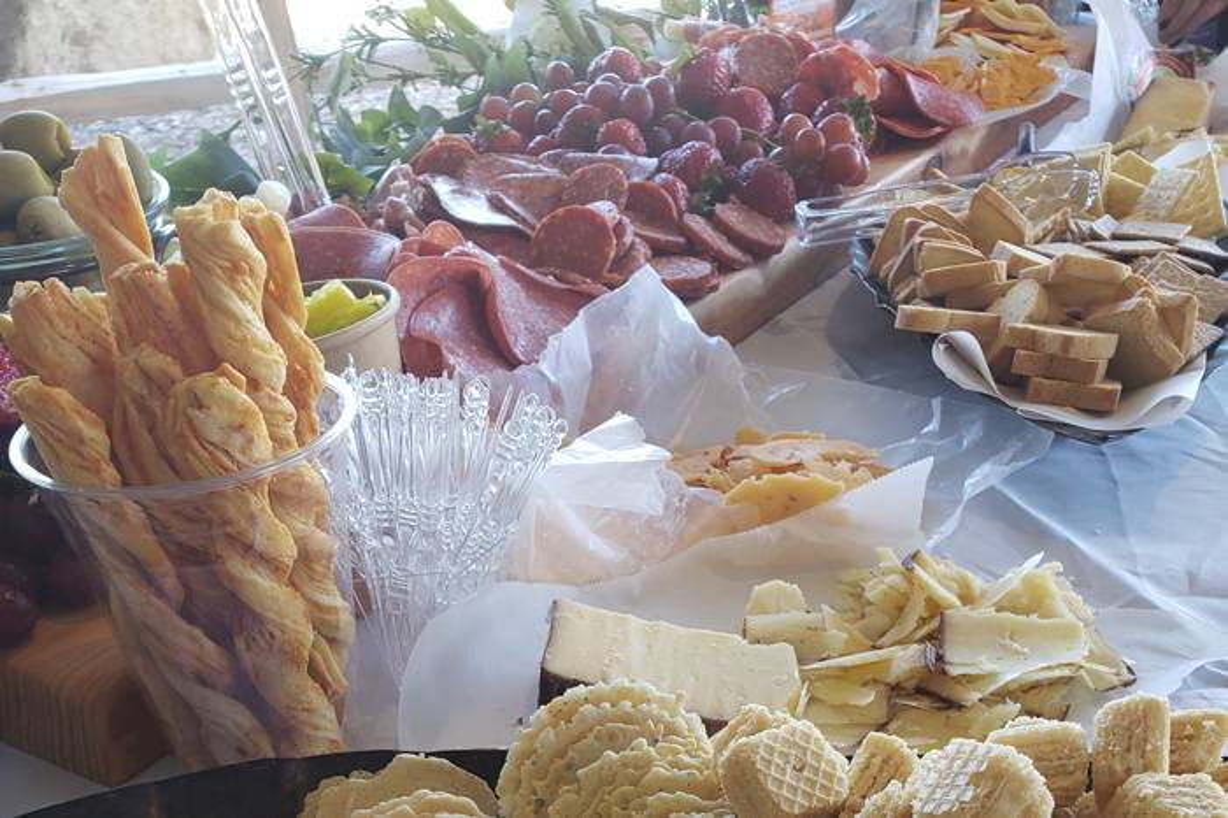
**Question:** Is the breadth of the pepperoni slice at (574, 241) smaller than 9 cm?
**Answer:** yes

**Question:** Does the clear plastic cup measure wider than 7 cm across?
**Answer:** yes

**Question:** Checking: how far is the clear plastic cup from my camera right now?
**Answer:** Roughly 58 cm.

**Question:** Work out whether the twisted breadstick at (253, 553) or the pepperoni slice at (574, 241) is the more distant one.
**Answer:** That's the pepperoni slice.

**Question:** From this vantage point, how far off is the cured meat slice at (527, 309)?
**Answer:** The cured meat slice at (527, 309) sits about 88 cm away.

